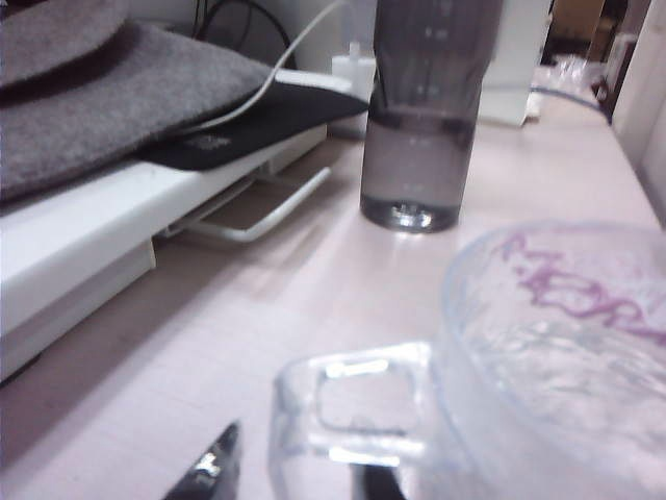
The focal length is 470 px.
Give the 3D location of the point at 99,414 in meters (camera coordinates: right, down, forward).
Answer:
(-0.088, 0.059, 0.172)

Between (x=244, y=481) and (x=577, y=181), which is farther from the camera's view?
(x=577, y=181)

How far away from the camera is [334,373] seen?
19.5 centimetres

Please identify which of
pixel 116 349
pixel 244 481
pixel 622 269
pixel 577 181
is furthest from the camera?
pixel 577 181

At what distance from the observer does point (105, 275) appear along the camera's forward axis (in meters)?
0.207

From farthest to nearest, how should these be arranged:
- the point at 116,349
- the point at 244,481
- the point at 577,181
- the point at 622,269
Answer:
the point at 577,181 → the point at 622,269 → the point at 116,349 → the point at 244,481

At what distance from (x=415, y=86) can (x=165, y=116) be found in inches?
5.45

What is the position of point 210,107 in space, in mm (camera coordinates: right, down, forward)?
(-76, -83, 275)

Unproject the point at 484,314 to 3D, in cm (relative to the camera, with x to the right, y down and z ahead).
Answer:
(7.0, 3.1, 23.4)

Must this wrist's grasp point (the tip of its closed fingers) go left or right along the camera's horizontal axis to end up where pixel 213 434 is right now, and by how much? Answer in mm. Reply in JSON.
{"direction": "left", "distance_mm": 36}

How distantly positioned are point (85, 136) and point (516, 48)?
0.457 m

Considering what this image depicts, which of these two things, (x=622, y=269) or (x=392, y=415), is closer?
(x=392, y=415)

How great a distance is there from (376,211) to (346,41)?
0.331 m

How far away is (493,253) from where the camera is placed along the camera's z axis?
0.286m

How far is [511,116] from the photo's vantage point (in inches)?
21.38

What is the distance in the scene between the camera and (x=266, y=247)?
28.3 centimetres

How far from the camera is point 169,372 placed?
19.1 centimetres

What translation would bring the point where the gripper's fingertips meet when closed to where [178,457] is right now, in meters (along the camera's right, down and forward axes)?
(-0.045, 0.031, 0.063)

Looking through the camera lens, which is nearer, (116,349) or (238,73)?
(116,349)

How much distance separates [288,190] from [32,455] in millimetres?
237

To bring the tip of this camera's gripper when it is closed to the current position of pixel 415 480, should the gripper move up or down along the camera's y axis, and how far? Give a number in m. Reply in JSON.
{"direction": "down", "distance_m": 0.037}

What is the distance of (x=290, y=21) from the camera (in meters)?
0.572

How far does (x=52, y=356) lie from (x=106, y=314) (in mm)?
31

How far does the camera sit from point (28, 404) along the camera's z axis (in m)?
0.174

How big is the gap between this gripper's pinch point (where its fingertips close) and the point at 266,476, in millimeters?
70

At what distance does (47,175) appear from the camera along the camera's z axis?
0.626ft

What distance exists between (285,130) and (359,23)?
310 millimetres
